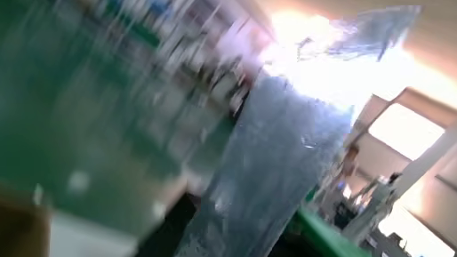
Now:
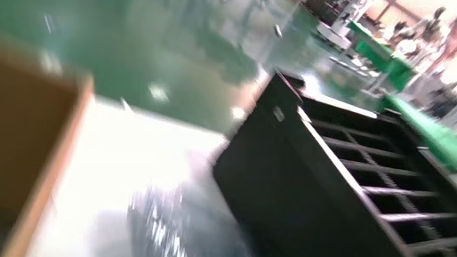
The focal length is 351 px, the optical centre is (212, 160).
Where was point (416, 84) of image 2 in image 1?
[321, 196]
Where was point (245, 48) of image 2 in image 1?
[171, 148]
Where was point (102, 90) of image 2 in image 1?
[14, 176]
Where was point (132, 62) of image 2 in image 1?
[54, 151]
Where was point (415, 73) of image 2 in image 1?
[320, 186]
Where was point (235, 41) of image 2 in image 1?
[161, 141]
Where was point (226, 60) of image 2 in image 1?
[150, 158]
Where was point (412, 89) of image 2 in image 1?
[317, 200]
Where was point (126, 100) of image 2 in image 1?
[42, 189]
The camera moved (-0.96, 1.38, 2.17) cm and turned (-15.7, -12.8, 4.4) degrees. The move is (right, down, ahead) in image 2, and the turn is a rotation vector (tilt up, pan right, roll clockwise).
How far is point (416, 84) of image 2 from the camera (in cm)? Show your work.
In image 1: (321, 196)
Lens distortion: small
Corrected for the turn = (321, 196) rotated by (15.7, 12.8, -4.4) degrees = (417, 85)
Shift in x = 417 - 416 = 1 px, too small to triangulate
Depth ≈ 537.2 cm
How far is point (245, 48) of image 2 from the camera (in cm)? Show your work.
In image 1: (171, 148)
Lens distortion: small
Corrected for the turn = (171, 148) rotated by (15.7, 12.8, -4.4) degrees = (245, 48)
Shift in x = 245 - 245 = 0 px, too small to triangulate
Depth ≈ 356.2 cm
